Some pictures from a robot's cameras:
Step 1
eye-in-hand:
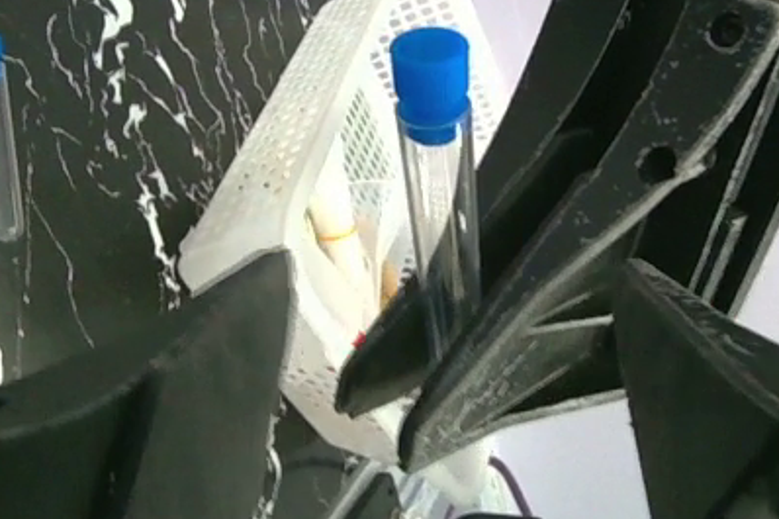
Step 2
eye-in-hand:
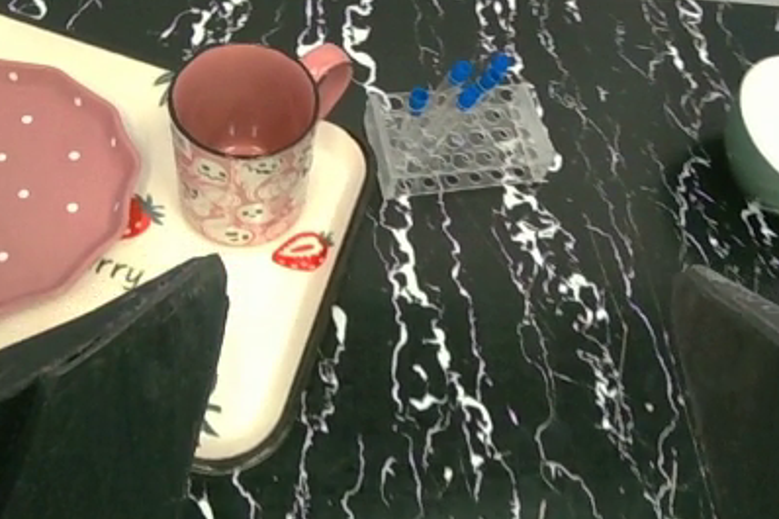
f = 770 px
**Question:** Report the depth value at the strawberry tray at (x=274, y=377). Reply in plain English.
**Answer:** It's roughly 18.9 inches from the lens.

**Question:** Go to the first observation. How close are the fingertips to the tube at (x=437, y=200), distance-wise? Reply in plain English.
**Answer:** Distance is 0.8 inches.

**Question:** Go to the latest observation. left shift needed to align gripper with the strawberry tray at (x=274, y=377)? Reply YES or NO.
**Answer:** YES

